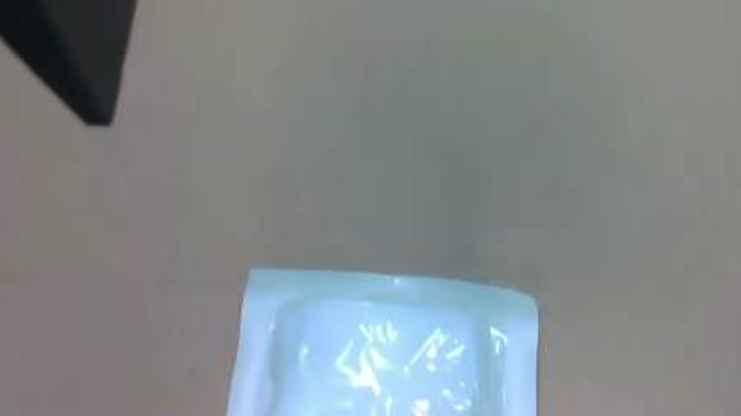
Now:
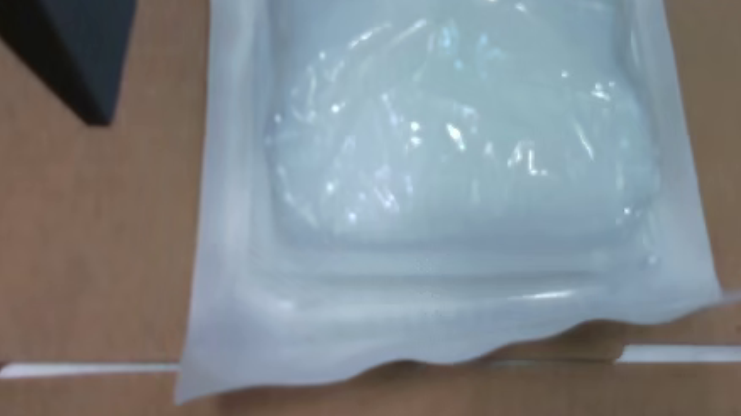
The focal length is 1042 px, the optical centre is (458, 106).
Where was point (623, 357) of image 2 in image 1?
out of view
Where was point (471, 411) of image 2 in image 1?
out of view
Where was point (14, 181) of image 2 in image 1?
out of view
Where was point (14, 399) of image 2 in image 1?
out of view
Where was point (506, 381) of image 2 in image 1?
out of view
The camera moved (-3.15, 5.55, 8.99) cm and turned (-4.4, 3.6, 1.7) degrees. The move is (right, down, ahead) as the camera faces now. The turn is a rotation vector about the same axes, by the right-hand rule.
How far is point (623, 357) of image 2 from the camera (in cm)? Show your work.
In image 1: out of view, so can't triangulate
Depth by eye: about 14.3 cm
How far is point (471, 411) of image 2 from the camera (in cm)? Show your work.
In image 1: out of view, so can't triangulate
Depth by eye: about 13.6 cm
